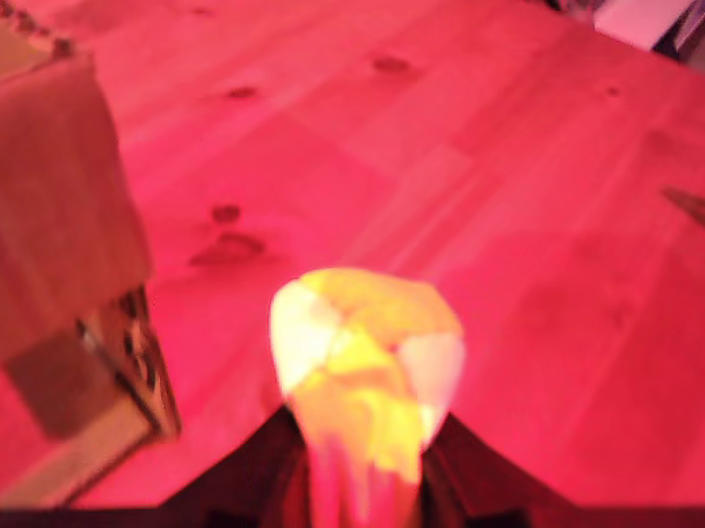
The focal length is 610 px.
Identify whichever of the footbag located at (365, 372) and the tower located at (12, 224) lies farther from the camera.
tower

Estimate depth: the spot at (364, 94). [cm] Leave out the unit.
39.9

In terms of distance from the camera, by what margin does the spot at (479, 38) exceed the spot at (571, 186), in cm? Leave out the unit.
9.1

camera to the spot at (118, 228) distance pls
[cm] Leave out the unit.
15.2

Let me know the depth of the spot at (277, 179). [cm] Leave out the unit.
34.3

Straight-line distance, the spot at (277, 179) to the footbag located at (365, 372), in cm? Leave out the unit.
25.8

Give the depth of the spot at (571, 14) relative to the camera. [cm] Leave out the unit.
90.7

